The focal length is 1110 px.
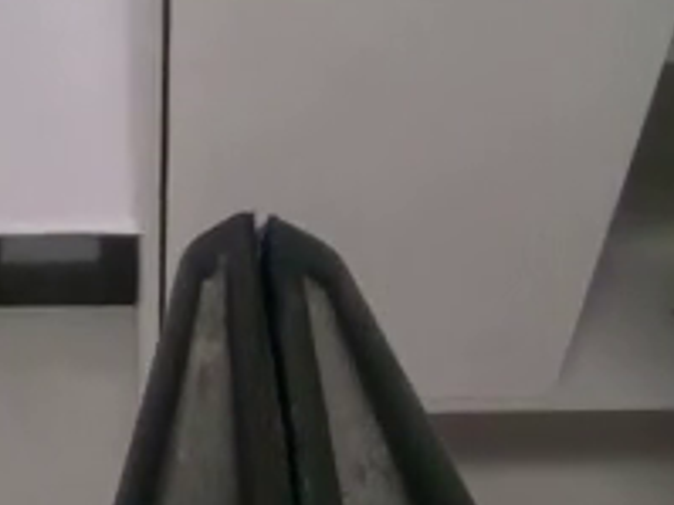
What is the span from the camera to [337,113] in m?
0.496

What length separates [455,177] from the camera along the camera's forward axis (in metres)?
0.532

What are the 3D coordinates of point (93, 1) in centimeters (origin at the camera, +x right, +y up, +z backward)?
(-15.5, 15.8, -68.3)

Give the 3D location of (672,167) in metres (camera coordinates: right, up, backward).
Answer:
(0.229, 0.059, -0.816)

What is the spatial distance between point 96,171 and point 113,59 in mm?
86

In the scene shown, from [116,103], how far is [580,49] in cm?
33.6

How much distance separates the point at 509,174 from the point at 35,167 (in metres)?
0.355

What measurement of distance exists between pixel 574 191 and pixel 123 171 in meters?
0.334

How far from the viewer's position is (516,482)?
735 mm

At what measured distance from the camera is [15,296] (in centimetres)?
78.9

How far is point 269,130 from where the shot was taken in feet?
1.618

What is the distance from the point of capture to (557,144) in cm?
53.1

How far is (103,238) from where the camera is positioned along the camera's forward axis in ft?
2.563

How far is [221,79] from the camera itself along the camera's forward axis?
47.3cm

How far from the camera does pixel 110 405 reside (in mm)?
743

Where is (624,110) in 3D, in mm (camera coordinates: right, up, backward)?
(127, 64, -526)
